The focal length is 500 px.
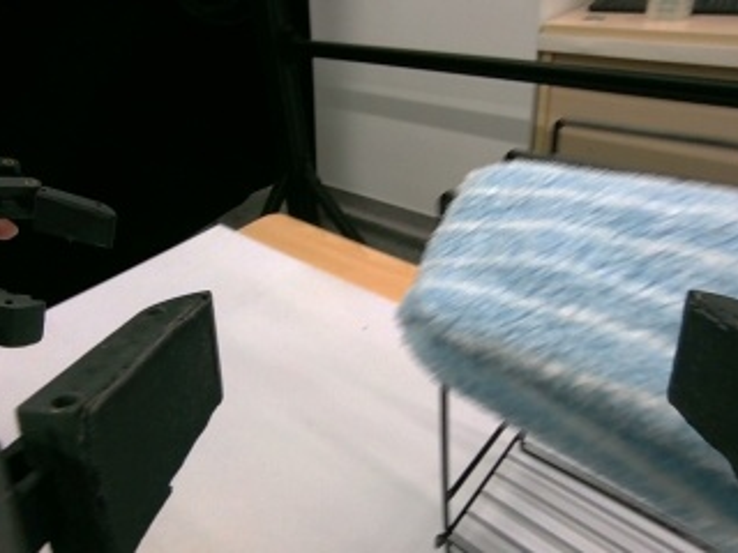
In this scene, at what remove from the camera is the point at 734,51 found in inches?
39.82

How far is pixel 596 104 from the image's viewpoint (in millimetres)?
1298

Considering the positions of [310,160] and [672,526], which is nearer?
[672,526]

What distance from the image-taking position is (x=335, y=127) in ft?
6.485

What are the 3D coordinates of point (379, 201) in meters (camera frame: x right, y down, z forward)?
(0.044, -0.298, 1.998)

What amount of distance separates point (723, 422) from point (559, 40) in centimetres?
138.6

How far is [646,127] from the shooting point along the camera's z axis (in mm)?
1240

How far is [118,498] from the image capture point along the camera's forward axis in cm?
6.5

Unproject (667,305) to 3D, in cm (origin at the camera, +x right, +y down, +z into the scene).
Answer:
(8.3, 0.8, 13.4)

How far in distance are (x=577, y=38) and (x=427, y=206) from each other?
0.785m

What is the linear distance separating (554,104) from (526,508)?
1281 mm

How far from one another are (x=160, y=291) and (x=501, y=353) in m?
0.559

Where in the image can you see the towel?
(672, 312)

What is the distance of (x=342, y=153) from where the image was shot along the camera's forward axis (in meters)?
2.018

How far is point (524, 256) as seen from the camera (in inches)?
6.27

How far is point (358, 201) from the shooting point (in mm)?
2047

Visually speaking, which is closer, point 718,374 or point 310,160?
point 718,374

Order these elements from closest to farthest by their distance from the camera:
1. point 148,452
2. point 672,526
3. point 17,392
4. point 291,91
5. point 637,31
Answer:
point 148,452 < point 672,526 < point 17,392 < point 637,31 < point 291,91
